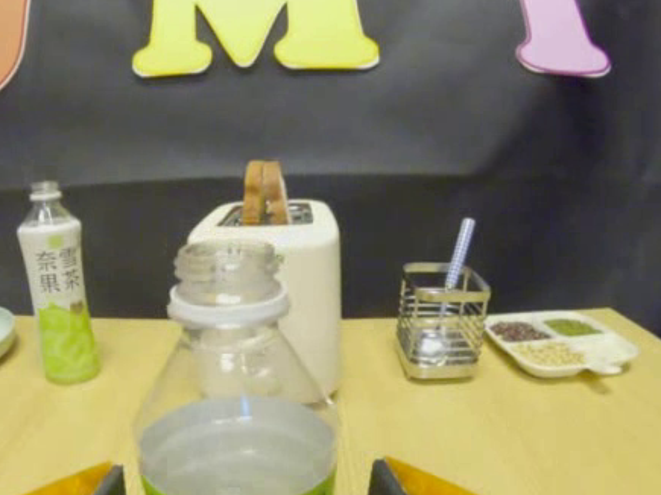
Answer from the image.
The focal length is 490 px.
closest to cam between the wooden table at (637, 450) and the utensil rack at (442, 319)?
The wooden table
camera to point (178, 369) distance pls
13.2 centimetres
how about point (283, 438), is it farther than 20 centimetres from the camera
Nope
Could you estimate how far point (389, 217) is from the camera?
66.0 centimetres
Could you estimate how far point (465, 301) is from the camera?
43.5 centimetres
